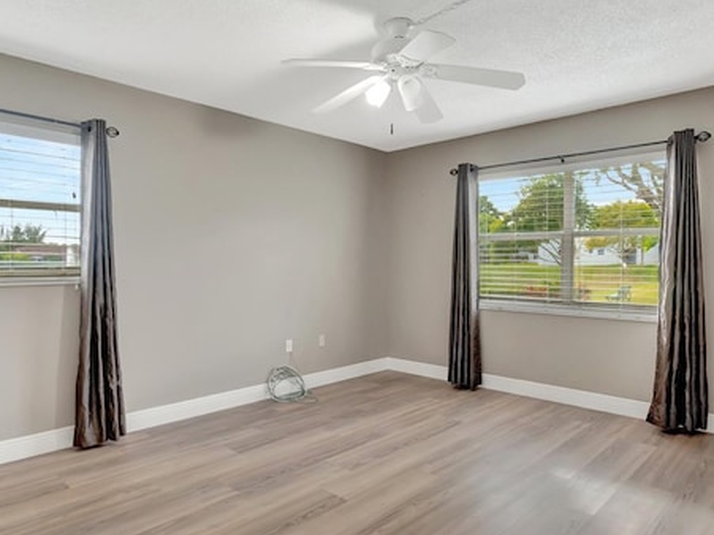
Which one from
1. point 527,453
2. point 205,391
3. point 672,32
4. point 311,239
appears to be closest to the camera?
point 672,32

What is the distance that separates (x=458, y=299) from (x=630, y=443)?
1982 mm

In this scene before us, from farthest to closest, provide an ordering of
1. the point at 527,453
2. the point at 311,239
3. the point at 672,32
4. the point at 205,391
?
the point at 311,239
the point at 205,391
the point at 527,453
the point at 672,32

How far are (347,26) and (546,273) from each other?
294 cm

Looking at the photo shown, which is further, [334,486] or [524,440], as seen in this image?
[524,440]

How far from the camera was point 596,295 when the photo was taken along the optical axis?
409 centimetres

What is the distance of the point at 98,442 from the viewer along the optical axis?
3.38 meters

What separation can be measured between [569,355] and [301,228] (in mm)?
2774

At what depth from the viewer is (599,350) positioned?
4006 millimetres

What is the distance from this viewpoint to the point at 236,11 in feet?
8.15

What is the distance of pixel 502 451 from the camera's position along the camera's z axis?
3.20m

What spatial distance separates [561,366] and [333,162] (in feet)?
9.90

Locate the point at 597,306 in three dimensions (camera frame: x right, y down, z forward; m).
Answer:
(2.10, 0.34, 4.07)

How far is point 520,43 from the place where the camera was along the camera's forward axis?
2742 mm

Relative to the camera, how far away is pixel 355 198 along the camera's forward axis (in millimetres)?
5336

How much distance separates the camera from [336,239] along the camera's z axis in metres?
5.16

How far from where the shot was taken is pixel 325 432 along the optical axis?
3.60 metres

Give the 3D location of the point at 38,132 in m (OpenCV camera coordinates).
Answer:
(-2.10, -0.90, 3.27)

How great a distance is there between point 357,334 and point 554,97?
310cm

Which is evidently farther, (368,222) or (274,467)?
(368,222)

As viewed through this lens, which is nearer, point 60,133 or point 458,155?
point 60,133

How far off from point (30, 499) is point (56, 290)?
4.27ft

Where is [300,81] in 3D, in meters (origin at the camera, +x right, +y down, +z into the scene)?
(-0.40, -1.32, 3.41)
